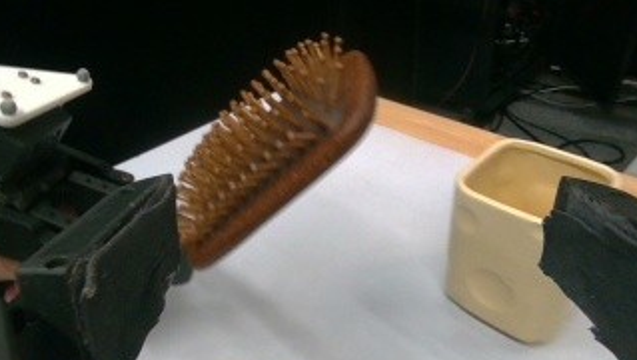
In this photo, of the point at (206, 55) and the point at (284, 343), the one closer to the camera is the point at (284, 343).
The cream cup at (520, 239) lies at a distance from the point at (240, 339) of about 20.6 centimeters.
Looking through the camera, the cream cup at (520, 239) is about 25.1 centimeters away.
